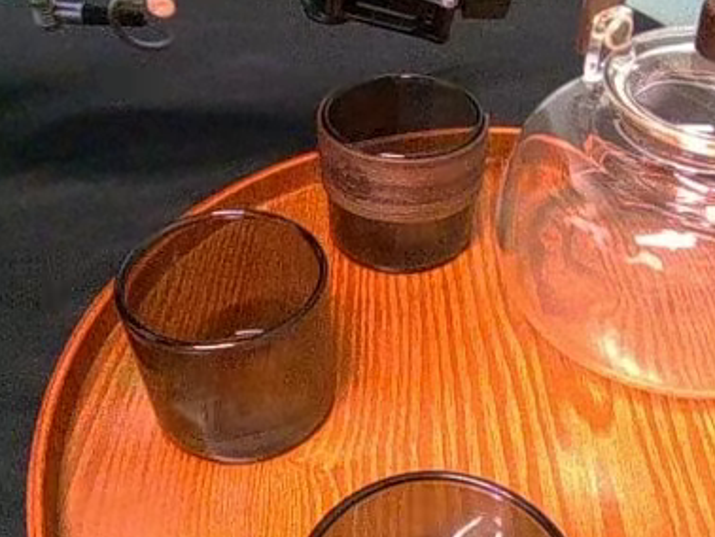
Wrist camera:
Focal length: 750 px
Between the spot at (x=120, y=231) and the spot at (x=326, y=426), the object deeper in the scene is the spot at (x=120, y=231).
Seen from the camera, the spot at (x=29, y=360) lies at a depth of 299 millimeters.
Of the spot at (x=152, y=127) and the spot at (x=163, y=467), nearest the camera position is the spot at (x=163, y=467).
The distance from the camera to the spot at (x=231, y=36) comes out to 529 millimeters.
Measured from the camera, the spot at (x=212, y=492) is 243 millimeters away.
